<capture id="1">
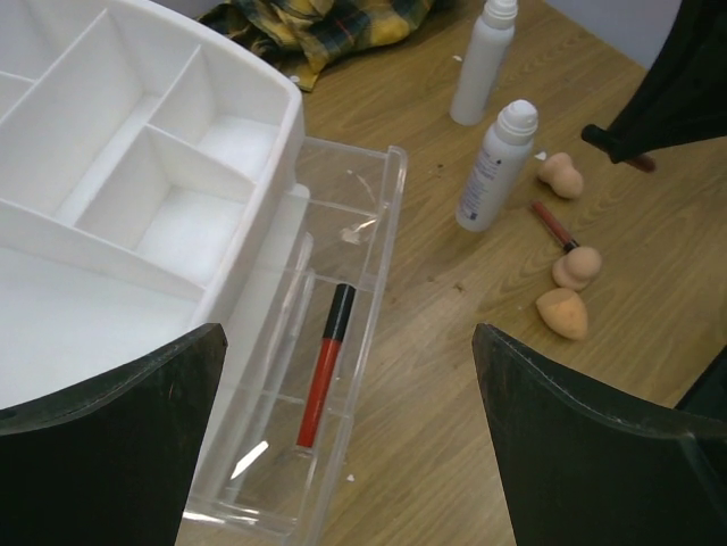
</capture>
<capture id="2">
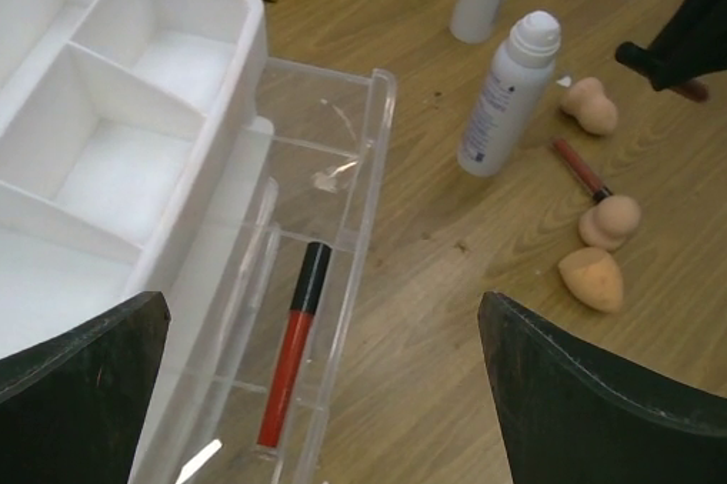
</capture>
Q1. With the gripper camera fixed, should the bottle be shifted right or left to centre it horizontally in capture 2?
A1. left

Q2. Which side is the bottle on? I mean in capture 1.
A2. right

